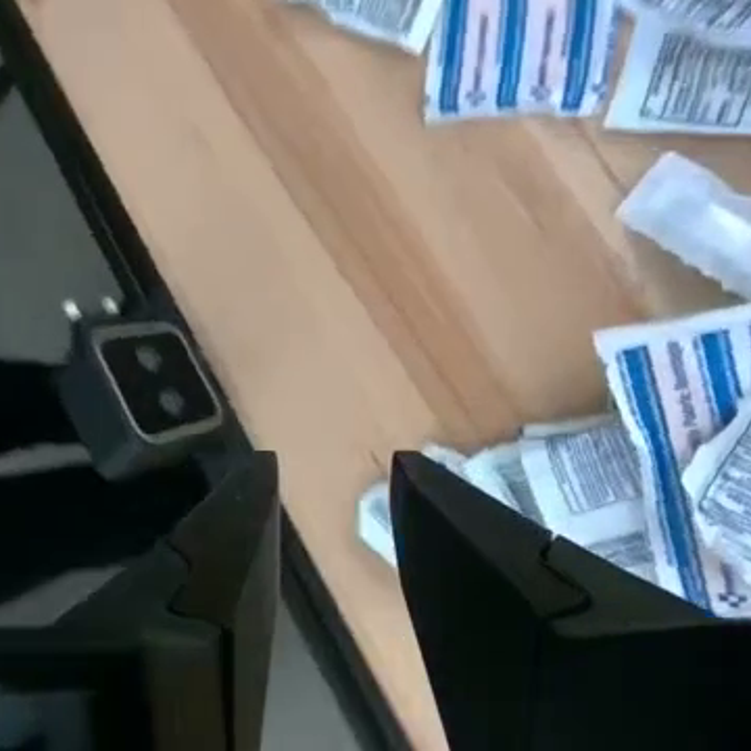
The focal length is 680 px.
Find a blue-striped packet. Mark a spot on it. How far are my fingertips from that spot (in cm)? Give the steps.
Where the fingertips would meet: at (351, 490), depth ≈ 10.9 cm
Blue-striped packet: at (522, 51), depth ≈ 20.1 cm
Forward = object depth − fingertip depth = 20.1 − 10.9 = 9.2 cm
Right of the fingertips ≈ 6.0 cm
Down from the fingertips ≈ -11.4 cm
Straight-line distance = √(forward² + right² + down²) = √(9.2² + 6.0² + (-11.4)²) = 15.8 cm
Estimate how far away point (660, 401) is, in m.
0.178
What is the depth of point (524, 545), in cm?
7.4
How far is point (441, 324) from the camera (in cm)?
22.1
